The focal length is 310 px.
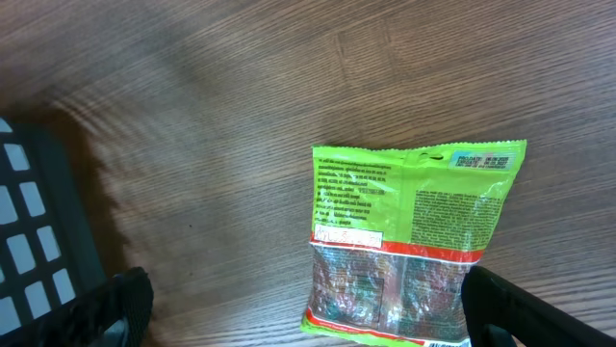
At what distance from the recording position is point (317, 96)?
9.74 inches

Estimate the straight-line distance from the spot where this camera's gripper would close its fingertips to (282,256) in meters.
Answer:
0.179

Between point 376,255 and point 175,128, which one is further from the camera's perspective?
point 175,128

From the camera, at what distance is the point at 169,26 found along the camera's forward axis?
25.7 centimetres

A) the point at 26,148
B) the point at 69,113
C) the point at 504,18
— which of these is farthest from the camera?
the point at 69,113

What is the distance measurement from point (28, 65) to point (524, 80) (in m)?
0.415

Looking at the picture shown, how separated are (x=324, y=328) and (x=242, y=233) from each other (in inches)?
4.08

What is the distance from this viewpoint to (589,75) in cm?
21.8

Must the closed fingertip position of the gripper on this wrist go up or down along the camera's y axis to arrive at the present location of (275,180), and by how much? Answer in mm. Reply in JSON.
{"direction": "up", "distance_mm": 28}

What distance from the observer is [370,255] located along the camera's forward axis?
0.228m

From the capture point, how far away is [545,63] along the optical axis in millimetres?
221

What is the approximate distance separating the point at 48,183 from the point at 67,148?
4.1cm

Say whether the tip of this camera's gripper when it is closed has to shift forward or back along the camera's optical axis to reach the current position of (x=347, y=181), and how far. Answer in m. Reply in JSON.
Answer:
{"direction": "forward", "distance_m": 0.131}

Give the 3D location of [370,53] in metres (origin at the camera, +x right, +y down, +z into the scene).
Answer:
(0.047, -0.092, 0.238)

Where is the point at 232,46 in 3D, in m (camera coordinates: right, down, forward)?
(-0.062, -0.103, 0.252)

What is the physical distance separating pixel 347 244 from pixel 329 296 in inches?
1.87

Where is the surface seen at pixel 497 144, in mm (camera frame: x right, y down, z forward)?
(124, -20, 205)

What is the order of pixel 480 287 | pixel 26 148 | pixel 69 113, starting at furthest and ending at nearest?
pixel 69 113 > pixel 26 148 > pixel 480 287

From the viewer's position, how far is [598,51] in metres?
0.216

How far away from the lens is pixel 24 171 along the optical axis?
238mm

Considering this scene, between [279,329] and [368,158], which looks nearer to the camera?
[368,158]

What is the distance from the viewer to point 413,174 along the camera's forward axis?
0.218m

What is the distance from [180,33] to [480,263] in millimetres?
306

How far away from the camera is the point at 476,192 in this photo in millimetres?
212

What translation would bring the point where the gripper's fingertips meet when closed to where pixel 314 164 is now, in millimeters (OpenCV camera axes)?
(5, -41, 138)

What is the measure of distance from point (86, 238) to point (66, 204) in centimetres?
3.5

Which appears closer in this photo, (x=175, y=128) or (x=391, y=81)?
(x=391, y=81)
